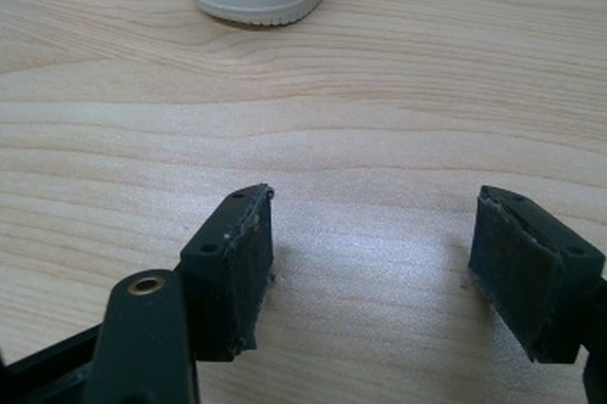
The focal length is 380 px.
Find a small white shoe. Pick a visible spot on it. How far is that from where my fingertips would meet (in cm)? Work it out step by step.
Where the fingertips would meet: pixel (372, 223), depth ≈ 11.2 cm
Small white shoe: pixel (251, 13), depth ≈ 15.1 cm
Forward = object depth - fingertip depth = 15.1 - 11.2 = 3.9 cm
Right of the fingertips ≈ -4.5 cm
Down from the fingertips ≈ -8.1 cm
Straight-line distance = √(forward² + right² + down²) = √(3.9² + (-4.5)² + (-8.1)²) = 10.1 cm
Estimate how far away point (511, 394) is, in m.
0.093
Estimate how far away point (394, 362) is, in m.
0.096
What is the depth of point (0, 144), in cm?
12.7
